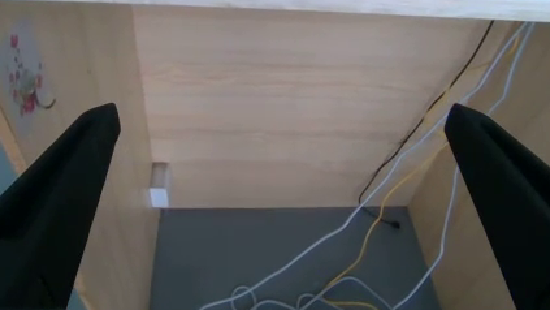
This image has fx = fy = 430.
Q: So which is further, pixel [208, 86] or pixel [202, 190]? Return JSON.
A: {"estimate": "pixel [202, 190]"}
Q: What distance is there between pixel [220, 235] and pixel [228, 263]? (Unit: centimeters) Return JSON.
A: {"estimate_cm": 8.1}
Q: Give me the range from the camera to pixel [44, 61]. (Unit: centimeters) Return JSON.
A: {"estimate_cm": 39.8}
Q: What distance is there between pixel [368, 263] and pixel [44, 61]? (Unit: centimeters) Return JSON.
A: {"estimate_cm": 100.8}
Q: What distance separates pixel [228, 263] from the camera? (Unit: centimeters) Return JSON.
A: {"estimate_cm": 114.4}
